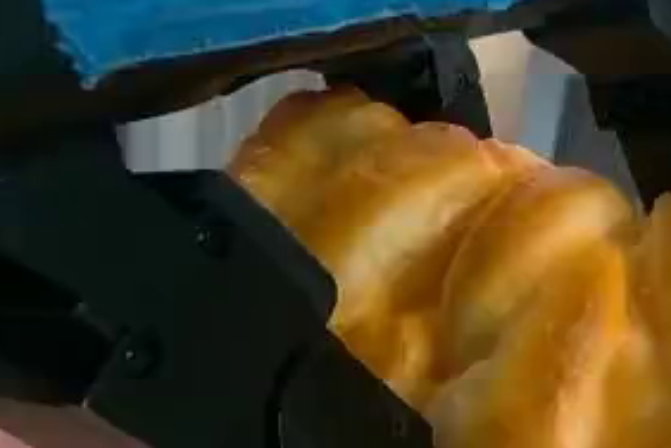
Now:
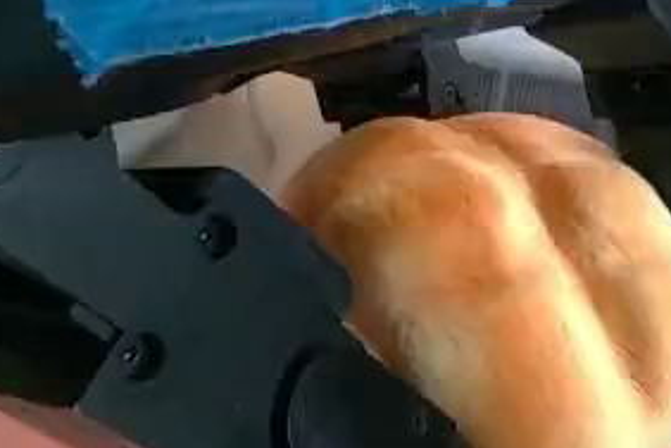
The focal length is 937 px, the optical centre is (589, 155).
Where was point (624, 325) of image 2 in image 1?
moved
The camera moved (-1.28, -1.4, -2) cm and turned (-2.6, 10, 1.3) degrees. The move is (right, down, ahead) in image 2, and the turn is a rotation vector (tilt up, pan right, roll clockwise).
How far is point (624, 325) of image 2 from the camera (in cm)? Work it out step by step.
In image 1: it moved, so can't triangulate
Estimated depth: about 13.2 cm
